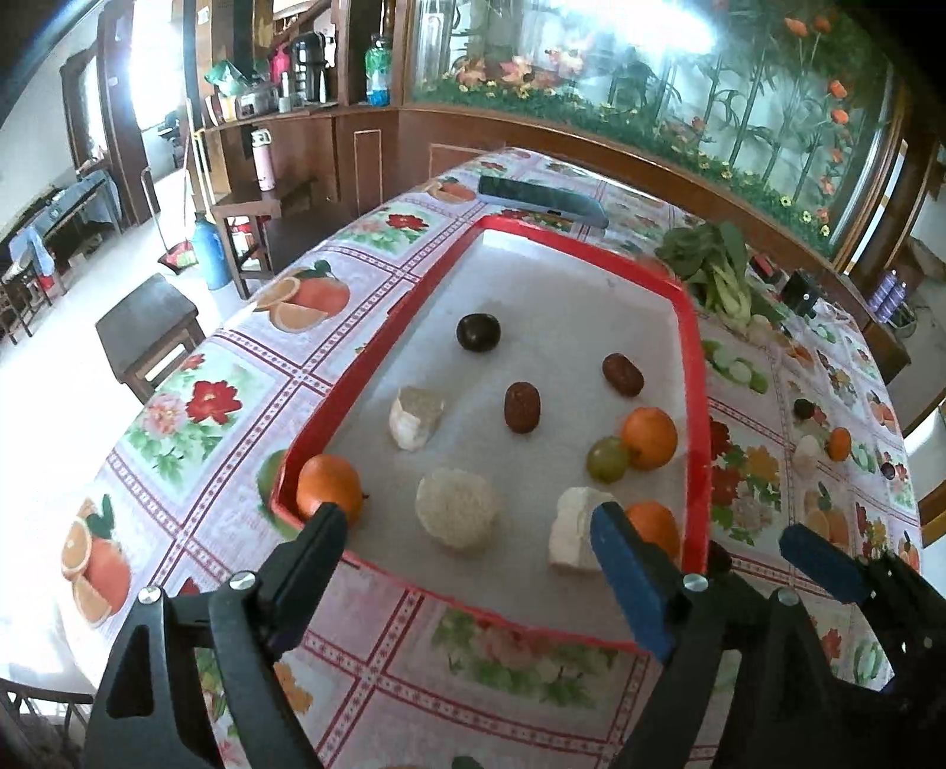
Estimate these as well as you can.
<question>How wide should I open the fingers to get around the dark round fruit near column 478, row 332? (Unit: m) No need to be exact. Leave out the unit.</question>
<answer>0.03</answer>
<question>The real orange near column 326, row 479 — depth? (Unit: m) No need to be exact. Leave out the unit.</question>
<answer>0.14</answer>
